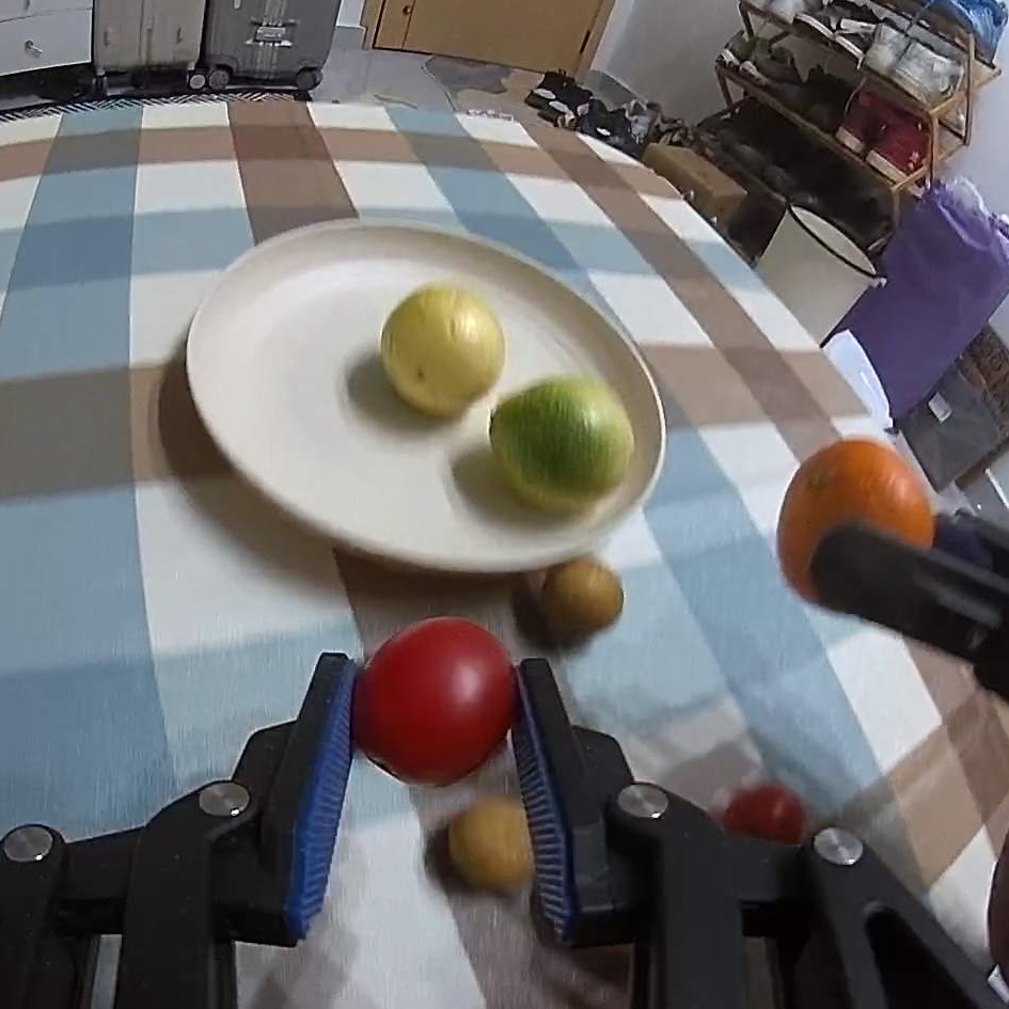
Q: Suppose the picture is drawn on a screen starting at its top row. Which shows up first, the red tomato at column 430, row 711 or the yellow fruit at column 442, row 340?
a. the red tomato
b. the yellow fruit
A: b.
Q: Suppose a depth sensor read the red tomato at column 430, row 711 as exactly as far away as the green fruit at column 561, row 436, and the reading for the green fruit at column 561, row 436 was accurate. Was the reading for the red tomato at column 430, row 711 too high or too low?
a. too low
b. too high
A: b.
Q: Turn the image a quarter turn counterclockwise. Which of the green fruit at column 561, row 436 or the red tomato at column 430, row 711 would then be further right?
a. the green fruit
b. the red tomato
A: b.
Q: Would pulling the white plate at column 294, row 397 to the left bring it closer to the centre of the photo?
a. yes
b. no
A: b.
